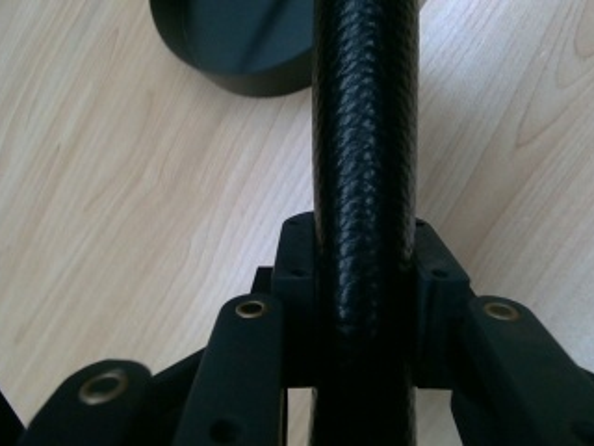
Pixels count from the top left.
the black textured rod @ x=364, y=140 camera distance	80 millimeters
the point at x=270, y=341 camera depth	65 millimeters
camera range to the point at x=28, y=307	307 millimeters
